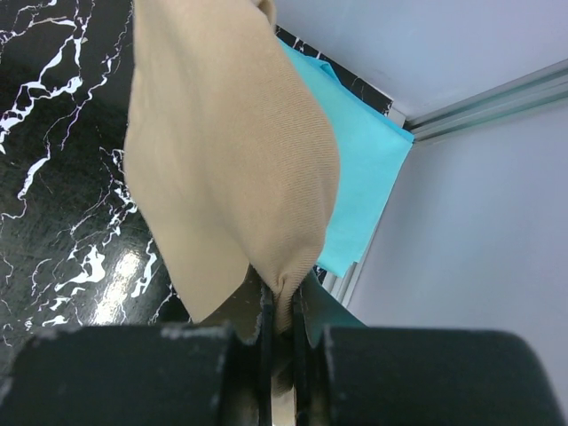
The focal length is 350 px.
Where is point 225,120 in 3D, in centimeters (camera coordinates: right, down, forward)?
(-2.2, -3.4, 12.2)

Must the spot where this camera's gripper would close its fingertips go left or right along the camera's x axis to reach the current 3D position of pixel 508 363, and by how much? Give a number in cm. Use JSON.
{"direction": "right", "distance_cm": 2.2}

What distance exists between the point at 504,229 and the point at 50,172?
1.491 feet

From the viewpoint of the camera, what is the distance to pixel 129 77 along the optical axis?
379mm

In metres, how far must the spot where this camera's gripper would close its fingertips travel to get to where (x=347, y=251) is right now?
0.288

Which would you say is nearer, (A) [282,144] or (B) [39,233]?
(A) [282,144]

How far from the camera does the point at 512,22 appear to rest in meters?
0.304

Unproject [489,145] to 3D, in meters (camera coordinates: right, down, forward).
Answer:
(0.225, -0.080, 0.385)

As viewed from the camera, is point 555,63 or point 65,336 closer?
point 65,336

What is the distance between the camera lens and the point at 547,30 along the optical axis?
29.8 cm

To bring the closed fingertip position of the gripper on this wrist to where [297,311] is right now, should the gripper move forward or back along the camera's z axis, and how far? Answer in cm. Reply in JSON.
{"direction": "back", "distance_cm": 6.2}

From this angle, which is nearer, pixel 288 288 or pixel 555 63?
pixel 288 288

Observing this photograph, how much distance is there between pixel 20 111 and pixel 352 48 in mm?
371

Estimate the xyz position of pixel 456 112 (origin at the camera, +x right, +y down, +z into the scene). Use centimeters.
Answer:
(21.4, -13.2, 43.6)

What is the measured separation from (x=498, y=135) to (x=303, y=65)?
0.235 m

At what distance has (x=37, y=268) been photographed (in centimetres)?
35.1

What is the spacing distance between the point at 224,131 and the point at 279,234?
4.3 centimetres

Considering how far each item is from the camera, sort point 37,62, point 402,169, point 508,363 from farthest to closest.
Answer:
point 402,169, point 37,62, point 508,363

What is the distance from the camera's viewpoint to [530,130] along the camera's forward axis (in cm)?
34.4

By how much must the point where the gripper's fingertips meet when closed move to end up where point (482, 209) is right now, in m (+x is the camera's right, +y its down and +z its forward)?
(0.204, -0.027, 0.210)

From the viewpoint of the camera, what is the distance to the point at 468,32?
334 millimetres

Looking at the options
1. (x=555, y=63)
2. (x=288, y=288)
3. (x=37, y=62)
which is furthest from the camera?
(x=37, y=62)

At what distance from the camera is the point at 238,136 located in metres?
0.119

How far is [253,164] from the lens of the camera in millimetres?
115

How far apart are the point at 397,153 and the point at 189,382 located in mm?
455

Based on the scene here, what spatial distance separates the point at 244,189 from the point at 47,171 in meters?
0.334

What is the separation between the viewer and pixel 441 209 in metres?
0.414
